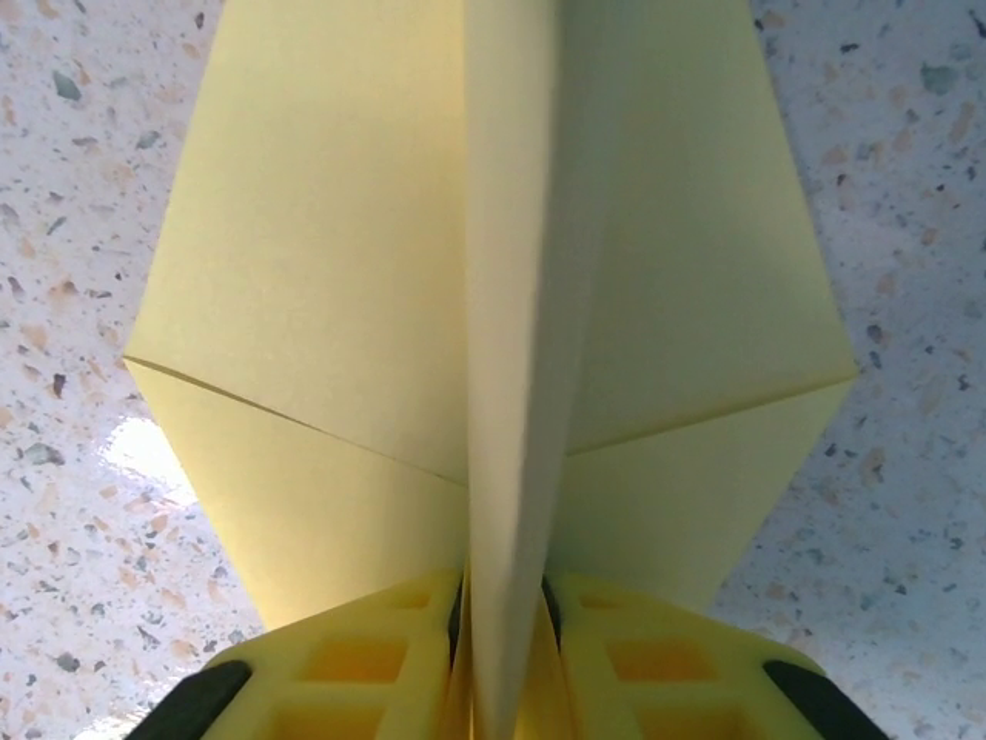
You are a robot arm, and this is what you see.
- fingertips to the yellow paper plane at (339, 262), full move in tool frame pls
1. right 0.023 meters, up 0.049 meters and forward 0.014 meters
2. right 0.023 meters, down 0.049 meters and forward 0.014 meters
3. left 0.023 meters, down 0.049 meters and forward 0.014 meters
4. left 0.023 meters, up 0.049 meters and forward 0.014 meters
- 4. left 0.023 meters, up 0.049 meters and forward 0.014 meters
